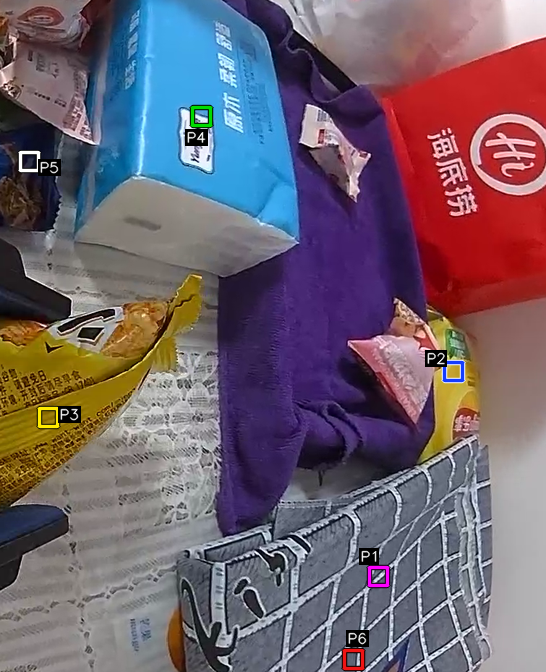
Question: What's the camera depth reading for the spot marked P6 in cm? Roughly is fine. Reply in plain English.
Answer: The camera is 24 cm from the spot marked P6.

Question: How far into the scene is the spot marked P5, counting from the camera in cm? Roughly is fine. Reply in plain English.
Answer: Estimated at 15 cm.

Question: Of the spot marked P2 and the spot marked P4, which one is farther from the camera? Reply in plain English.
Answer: That would be the spot marked P2.

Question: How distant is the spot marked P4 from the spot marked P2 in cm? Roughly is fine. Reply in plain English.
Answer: 32 cm

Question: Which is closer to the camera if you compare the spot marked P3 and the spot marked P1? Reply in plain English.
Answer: Should be the spot marked P3.

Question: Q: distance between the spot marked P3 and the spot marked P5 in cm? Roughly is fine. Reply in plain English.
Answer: ~11 cm

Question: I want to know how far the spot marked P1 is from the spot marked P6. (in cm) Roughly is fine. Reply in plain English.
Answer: About 6 cm, straight-line.

